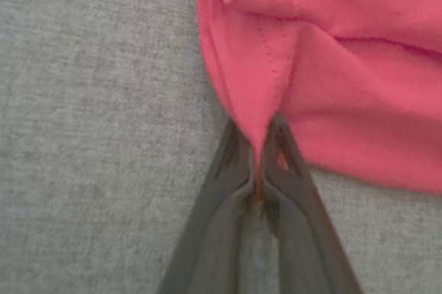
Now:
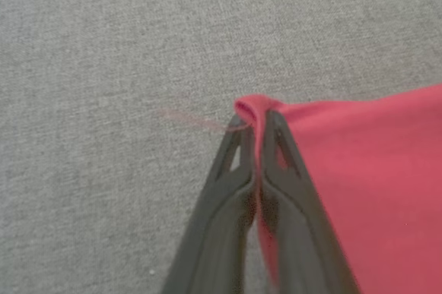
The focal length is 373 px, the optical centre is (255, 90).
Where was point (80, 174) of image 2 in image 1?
out of view
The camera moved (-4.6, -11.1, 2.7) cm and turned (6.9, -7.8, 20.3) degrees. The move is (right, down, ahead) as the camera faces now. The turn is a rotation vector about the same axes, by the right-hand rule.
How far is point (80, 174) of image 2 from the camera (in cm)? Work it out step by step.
In image 1: out of view, so can't triangulate
Depth by eye: about 12.3 cm
